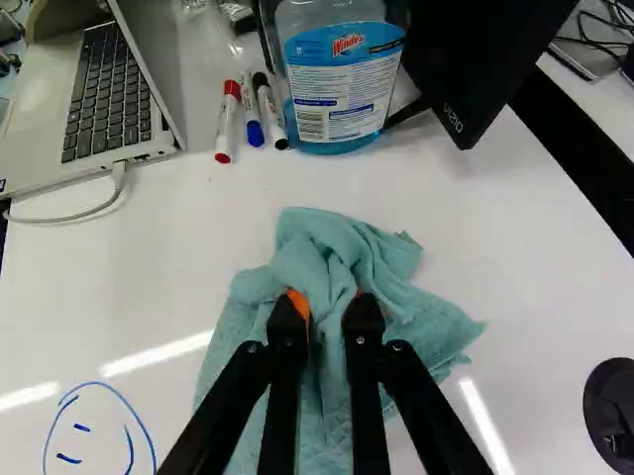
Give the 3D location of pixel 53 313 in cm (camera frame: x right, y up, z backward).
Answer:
(-24.8, -6.1, -20.8)

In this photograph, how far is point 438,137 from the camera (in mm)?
278

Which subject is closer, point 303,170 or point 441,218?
point 441,218

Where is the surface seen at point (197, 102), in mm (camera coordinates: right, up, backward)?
(-165, 186, -302)

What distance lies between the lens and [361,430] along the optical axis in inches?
3.43

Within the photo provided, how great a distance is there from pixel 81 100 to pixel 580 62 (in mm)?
670

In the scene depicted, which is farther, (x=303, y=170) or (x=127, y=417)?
(x=303, y=170)

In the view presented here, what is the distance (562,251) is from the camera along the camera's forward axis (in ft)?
0.740

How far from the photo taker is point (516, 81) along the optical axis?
0.157 m

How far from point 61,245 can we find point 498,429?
0.425 m

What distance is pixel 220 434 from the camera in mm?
91

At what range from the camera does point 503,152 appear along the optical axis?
269 mm

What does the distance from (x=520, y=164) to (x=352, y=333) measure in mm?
282

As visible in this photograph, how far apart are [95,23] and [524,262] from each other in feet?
2.222

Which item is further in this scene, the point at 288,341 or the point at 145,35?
the point at 145,35

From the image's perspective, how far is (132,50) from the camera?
6.82 inches

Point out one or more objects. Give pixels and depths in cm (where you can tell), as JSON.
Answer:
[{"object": "bottle", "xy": [343, 146], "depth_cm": 25.7}, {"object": "blue doodle", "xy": [81, 427], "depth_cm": 17.7}, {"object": "blue-and-white label", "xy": [343, 85], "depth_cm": 19.4}, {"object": "green towel", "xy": [332, 253]}]

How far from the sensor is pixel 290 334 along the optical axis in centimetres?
12.3
